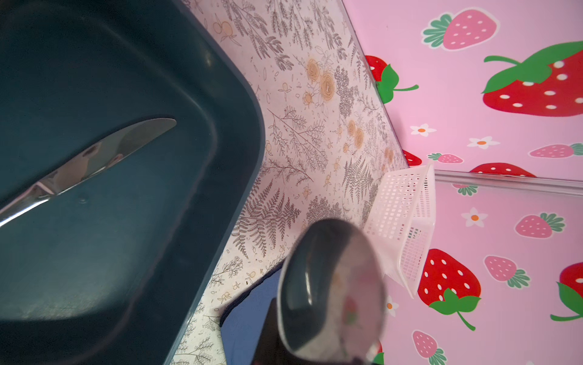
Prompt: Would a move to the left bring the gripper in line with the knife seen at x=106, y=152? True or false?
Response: true

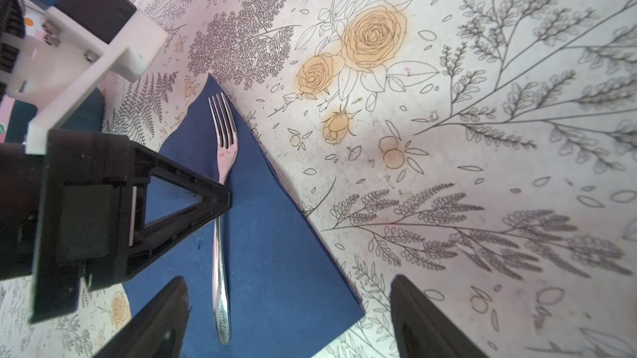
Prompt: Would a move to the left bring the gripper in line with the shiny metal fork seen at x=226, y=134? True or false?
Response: true

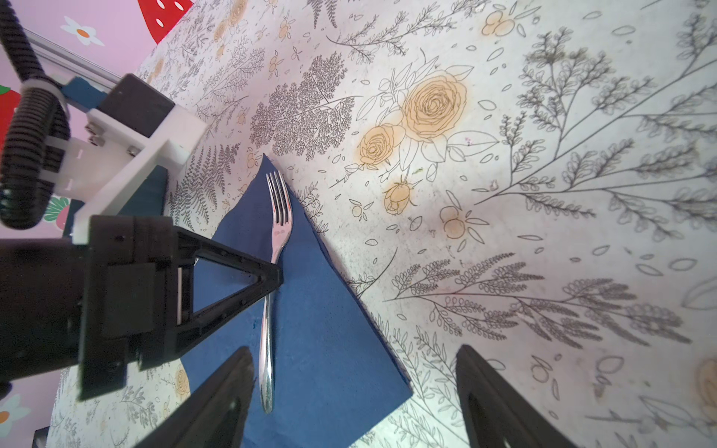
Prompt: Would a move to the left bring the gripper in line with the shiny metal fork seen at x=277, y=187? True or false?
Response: true

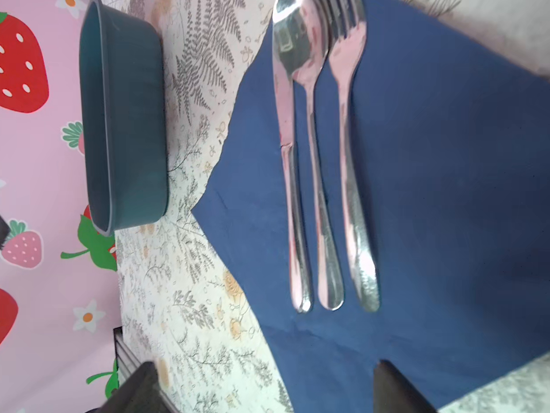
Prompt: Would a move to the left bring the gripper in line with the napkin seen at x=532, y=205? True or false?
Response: false

